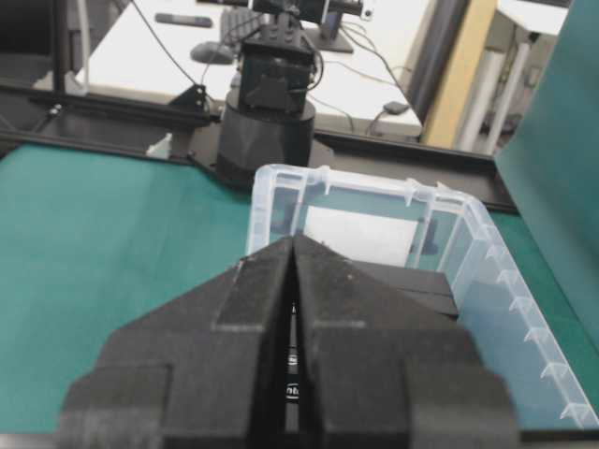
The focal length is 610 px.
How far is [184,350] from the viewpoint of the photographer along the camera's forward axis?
86 millimetres

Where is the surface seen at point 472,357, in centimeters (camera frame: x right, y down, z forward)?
(2.4, 1.7, 8.2)

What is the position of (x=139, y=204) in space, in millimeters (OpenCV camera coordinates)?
(-166, -30, 649)

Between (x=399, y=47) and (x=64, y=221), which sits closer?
(x=64, y=221)

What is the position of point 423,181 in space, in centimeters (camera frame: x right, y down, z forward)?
(16.6, -6.5, 79.0)

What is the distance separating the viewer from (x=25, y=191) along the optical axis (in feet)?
2.08

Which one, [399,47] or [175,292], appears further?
[399,47]

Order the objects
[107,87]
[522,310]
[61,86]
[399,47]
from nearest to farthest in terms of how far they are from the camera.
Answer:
1. [522,310]
2. [61,86]
3. [107,87]
4. [399,47]

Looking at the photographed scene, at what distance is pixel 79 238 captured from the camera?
0.58m

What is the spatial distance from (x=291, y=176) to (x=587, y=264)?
31.9 cm

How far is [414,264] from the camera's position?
0.54 m

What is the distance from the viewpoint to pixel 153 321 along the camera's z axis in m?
0.10

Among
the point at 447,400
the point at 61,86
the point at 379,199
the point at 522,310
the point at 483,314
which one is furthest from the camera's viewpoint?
the point at 61,86

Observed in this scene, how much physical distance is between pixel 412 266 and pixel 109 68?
0.68m

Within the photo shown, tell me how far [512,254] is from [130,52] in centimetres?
73.8

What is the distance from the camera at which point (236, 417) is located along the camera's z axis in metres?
0.08

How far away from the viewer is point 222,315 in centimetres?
9.8

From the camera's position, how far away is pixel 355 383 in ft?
0.26

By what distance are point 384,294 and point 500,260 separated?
0.35 m

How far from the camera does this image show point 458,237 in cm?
50.5

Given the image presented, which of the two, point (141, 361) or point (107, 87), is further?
point (107, 87)

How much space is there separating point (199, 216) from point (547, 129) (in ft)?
1.36

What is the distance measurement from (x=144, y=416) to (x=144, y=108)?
788 millimetres
